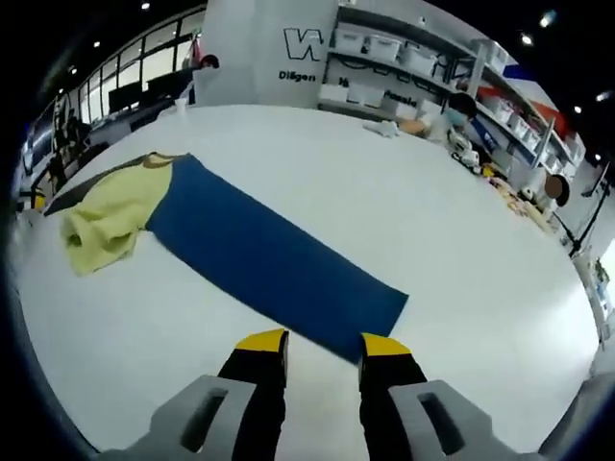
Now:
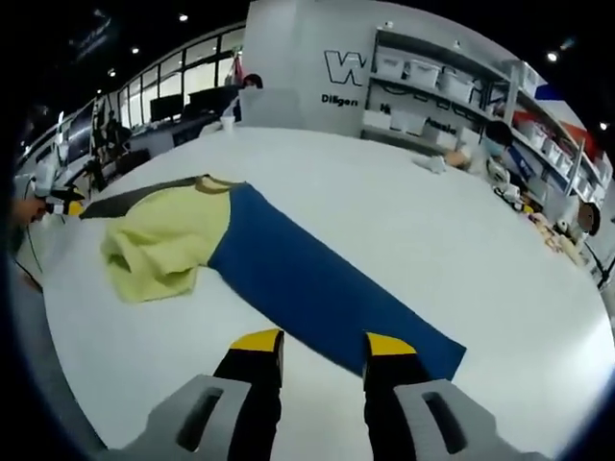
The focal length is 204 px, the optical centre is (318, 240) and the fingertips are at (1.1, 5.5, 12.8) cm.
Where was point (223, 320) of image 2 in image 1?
[166, 284]
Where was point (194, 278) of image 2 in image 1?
[134, 241]
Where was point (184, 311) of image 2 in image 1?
[128, 277]
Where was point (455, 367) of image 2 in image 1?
[397, 319]
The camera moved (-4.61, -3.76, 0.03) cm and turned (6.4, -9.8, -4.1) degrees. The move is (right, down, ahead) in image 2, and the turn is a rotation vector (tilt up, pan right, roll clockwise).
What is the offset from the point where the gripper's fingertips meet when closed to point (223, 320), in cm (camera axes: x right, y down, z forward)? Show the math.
Same point in image 1: (166, 284)
Lens distortion: too large to triangulate
Depth by eye ≈ 17.8 cm
Right of the camera ≈ -9.6 cm
Down from the camera ≈ 8.1 cm
Offset = (right, down, depth) - fingertips = (-9.6, 8.1, 17.8) - (1.1, 5.5, 12.8) = (-10.7, 2.6, 5.0) cm
Would the fingertips close on that exact spot? no
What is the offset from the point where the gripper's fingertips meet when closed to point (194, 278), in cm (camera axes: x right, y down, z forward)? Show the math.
Same point in image 1: (134, 241)
Lens distortion: too large to triangulate
Depth by eye ≈ 20.9 cm
Right of the camera ≈ -14.9 cm
Down from the camera ≈ 4.6 cm
Offset = (right, down, depth) - fingertips = (-14.9, 4.6, 20.9) - (1.1, 5.5, 12.8) = (-16.0, -0.9, 8.1) cm
Would the fingertips close on that exact spot? no
